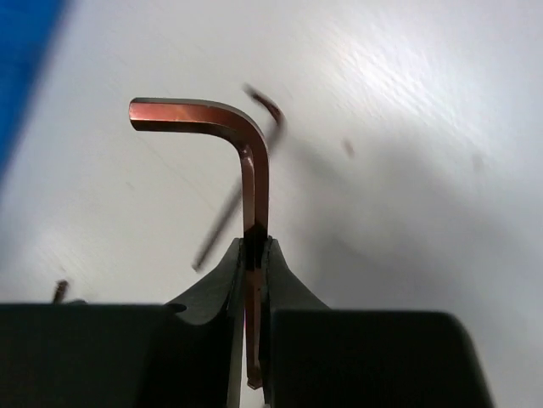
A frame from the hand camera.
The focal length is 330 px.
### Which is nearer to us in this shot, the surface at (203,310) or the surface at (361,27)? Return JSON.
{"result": "surface at (203,310)"}

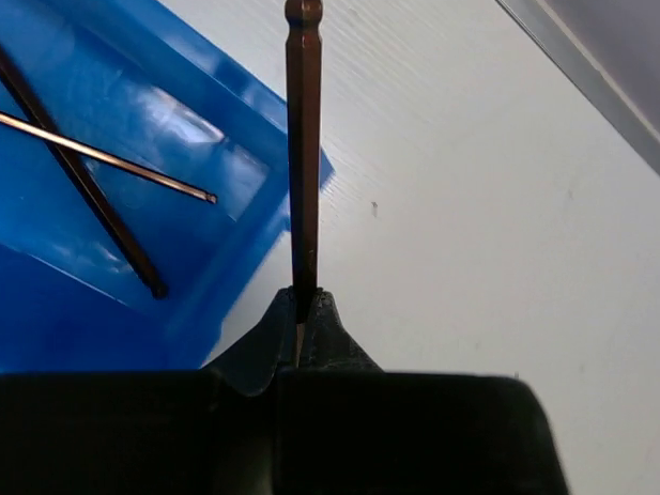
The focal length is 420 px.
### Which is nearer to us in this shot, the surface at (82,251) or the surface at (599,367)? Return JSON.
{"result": "surface at (82,251)"}

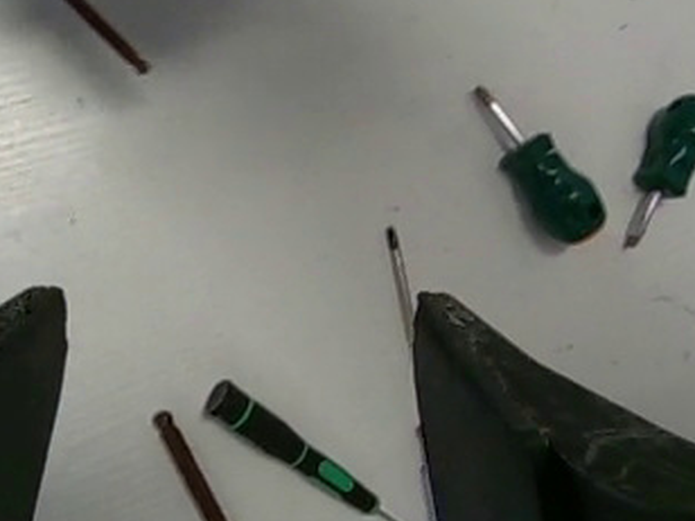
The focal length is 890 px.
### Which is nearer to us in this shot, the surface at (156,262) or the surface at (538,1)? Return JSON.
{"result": "surface at (156,262)"}

